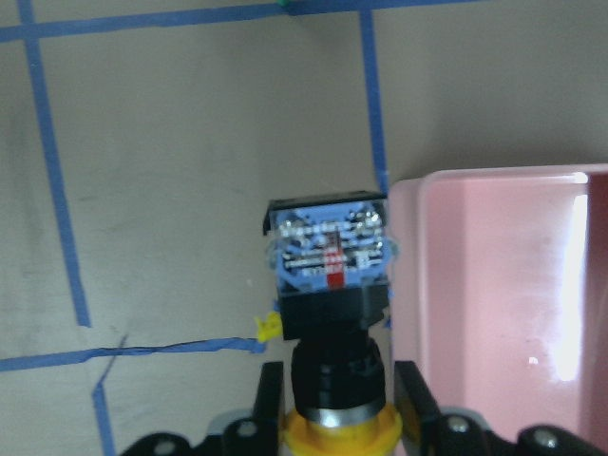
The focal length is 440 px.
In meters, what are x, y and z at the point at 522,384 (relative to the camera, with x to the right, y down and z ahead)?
(0.178, 0.126, 0.359)

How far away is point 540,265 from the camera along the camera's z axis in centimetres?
34.5

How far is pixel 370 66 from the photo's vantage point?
0.32 m

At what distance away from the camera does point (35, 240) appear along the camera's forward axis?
0.32 metres

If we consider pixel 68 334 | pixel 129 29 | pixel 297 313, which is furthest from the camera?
pixel 68 334

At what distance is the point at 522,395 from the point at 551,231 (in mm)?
137

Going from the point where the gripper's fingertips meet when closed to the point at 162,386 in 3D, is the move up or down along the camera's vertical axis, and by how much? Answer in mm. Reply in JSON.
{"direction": "down", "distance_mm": 65}

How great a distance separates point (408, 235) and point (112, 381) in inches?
9.89

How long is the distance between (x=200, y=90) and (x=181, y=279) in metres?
0.14

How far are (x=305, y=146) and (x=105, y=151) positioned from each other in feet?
0.47

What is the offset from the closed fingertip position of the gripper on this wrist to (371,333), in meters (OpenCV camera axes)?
(0.040, 0.024, 0.186)

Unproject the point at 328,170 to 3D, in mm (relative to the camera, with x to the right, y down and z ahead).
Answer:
(17, -44, 327)

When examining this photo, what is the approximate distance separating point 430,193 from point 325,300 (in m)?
0.22

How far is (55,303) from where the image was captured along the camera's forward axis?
0.33m

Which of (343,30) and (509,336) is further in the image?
(509,336)

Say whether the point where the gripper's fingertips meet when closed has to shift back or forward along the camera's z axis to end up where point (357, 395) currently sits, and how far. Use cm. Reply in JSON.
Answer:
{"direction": "back", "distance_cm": 3.1}

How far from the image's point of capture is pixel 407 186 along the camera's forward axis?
0.972 ft

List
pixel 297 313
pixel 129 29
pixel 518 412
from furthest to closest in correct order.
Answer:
1. pixel 518 412
2. pixel 129 29
3. pixel 297 313

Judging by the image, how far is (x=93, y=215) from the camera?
1.058ft

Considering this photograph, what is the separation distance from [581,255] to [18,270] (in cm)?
43.0

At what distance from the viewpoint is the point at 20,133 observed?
311 millimetres

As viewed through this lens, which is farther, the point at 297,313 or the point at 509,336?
the point at 509,336

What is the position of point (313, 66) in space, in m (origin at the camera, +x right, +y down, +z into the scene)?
(0.006, -0.117, 0.316)

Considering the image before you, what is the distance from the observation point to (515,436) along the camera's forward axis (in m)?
0.36

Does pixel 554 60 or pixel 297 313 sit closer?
pixel 297 313

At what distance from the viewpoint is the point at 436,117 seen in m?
0.33

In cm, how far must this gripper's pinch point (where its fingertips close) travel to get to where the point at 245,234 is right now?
18.7
